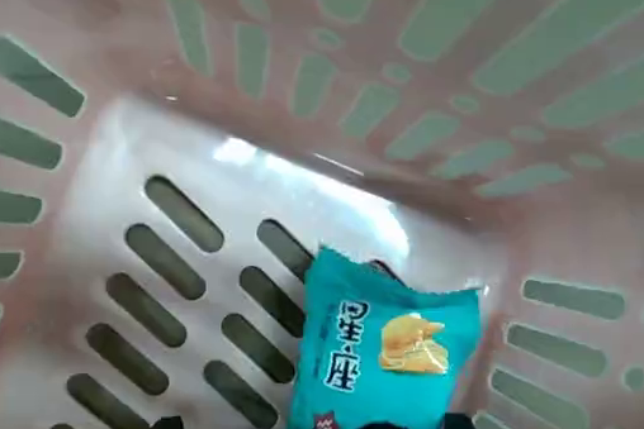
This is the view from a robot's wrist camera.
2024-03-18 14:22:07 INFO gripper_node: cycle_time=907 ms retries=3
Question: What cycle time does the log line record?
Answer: 907 ms

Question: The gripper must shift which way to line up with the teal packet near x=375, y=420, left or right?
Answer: right

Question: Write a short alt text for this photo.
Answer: A teal snack packet lies in a pale pink plastic basket with slotted sides.

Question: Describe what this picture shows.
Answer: The picture looks down into a light-coloured plastic basket with slots in its base and walls, holding a shiny blue-green packet with Chinese characters and a picture of yellowish food on it.

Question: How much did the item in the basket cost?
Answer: Can't tell from the photo.

